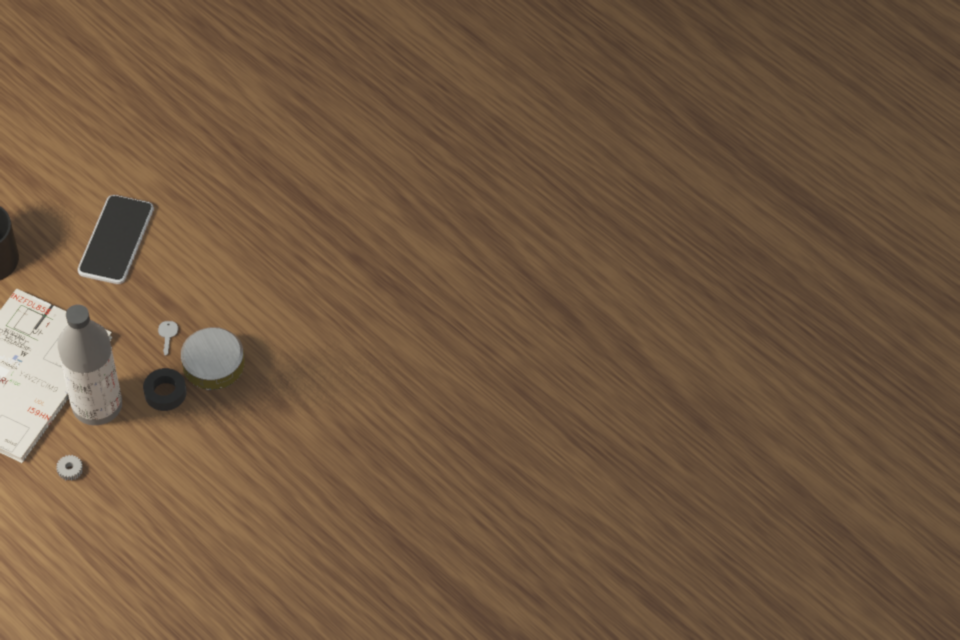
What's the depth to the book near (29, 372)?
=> 3.78 metres
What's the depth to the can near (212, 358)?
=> 3.77 metres
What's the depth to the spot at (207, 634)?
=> 3.58 metres
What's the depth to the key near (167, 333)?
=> 3.83 metres
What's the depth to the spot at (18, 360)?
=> 3.80 metres
